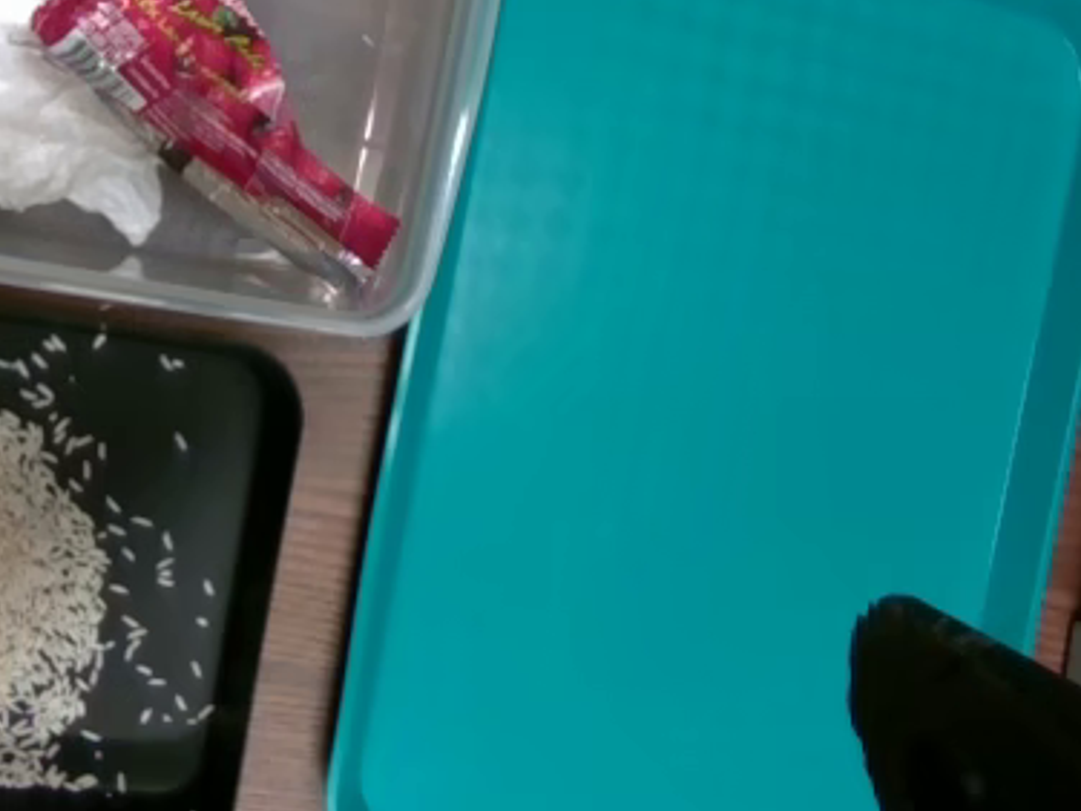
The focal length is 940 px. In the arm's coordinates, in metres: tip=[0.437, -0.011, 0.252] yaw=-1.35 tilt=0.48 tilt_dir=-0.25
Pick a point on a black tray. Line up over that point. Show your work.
Black tray: at (156, 389)
Going straight down, the gripper lands at: (249, 369)
Error right in the image ≈ -0.033 m
Error up in the image ≈ -0.007 m
Image right, in the arm's axes = (cos(yaw), sin(yaw)) = (cos(-1.35), sin(-1.35)) = (0.219, -0.976)
Image up, in the arm's axes = (-sin(yaw), cos(yaw)) = (0.976, 0.219)
Move = error right × image right + error up × image up = -0.033 × (0.219, -0.976) + (-0.007) × (0.976, 0.219) = (-0.014, 0.031) m
Target = tip + move = (0.437, -0.011) + (-0.014, 0.031) = (0.423, 0.020) m
Length of the move = √((-0.014)² + 0.031²) = 0.034 m
Lined up before the move (within 0.02 m)? 0.034 ≥ 0.02, so no
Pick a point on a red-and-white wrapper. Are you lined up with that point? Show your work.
Red-and-white wrapper: at (150, 27)
Going straight down, the gripper lands at: (249, 369)
Error right in the image ≈ -0.033 m
Error up in the image ≈ 0.113 m
Image right, in the arm's axes = (cos(yaw), sin(yaw)) = (cos(-1.35), sin(-1.35)) = (0.219, -0.976)
Image up, in the arm's axes = (-sin(yaw), cos(yaw)) = (0.976, 0.219)
Move = error right × image right + error up × image up = -0.033 × (0.219, -0.976) + 0.113 × (0.976, 0.219) = (0.103, 0.057) m
Target = tip + move = (0.437, -0.011) + (0.103, 0.057) = (0.540, 0.046) m
Length of the move = √(0.103² + 0.057²) = 0.118 m
Lined up (within 0.02 m)? 0.118 ≥ 0.02, so no
